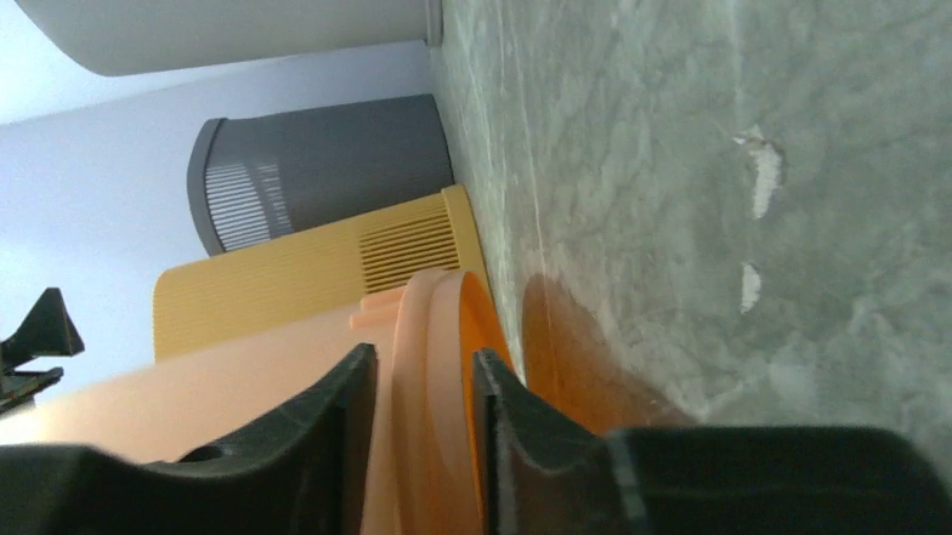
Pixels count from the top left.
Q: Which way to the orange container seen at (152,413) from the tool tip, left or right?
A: left
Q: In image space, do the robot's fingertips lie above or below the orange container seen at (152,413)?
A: above
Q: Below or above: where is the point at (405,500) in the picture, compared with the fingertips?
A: below
